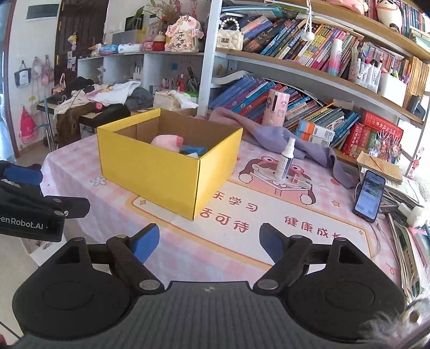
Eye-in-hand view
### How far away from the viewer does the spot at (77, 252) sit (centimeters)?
6.7 cm

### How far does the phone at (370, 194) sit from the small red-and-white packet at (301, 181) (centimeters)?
21.0 cm

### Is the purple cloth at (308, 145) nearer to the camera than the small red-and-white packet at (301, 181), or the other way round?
The small red-and-white packet

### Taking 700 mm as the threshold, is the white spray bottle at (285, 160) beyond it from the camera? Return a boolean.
False

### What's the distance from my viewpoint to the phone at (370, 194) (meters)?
0.417 m

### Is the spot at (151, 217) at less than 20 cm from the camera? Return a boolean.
False

